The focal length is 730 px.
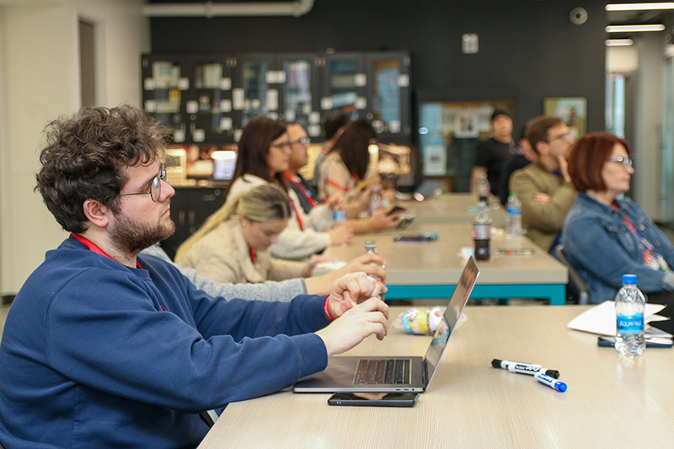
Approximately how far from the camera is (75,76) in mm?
7312

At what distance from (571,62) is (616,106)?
4.26 meters

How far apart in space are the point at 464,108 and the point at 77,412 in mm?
8308

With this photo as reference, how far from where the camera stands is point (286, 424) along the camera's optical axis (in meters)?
1.41

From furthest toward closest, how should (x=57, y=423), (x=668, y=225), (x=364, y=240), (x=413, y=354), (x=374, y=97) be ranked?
(x=668, y=225), (x=374, y=97), (x=364, y=240), (x=413, y=354), (x=57, y=423)

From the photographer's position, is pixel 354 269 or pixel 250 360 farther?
pixel 354 269

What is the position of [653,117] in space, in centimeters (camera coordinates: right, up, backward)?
(525, 178, -1219)

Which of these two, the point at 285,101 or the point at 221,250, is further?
the point at 285,101

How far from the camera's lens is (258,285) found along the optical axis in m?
2.48

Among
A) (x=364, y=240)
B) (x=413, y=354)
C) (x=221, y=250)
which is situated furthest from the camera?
(x=364, y=240)

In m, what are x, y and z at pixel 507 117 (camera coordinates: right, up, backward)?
(1.89, 1.19, -8.13)

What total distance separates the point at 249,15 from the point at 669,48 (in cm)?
655

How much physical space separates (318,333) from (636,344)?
2.80 ft

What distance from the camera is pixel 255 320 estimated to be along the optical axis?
6.62 ft

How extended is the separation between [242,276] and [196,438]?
1.52 metres

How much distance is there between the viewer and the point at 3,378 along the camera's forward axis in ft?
4.84

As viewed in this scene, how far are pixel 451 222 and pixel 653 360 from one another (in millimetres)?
3718

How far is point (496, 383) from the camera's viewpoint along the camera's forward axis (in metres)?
1.64

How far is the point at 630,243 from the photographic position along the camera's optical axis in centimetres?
331

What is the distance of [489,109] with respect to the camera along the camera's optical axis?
928cm

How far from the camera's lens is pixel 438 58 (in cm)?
969

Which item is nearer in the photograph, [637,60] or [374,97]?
[374,97]

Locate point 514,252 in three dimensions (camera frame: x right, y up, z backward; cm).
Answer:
(86, -13, -355)
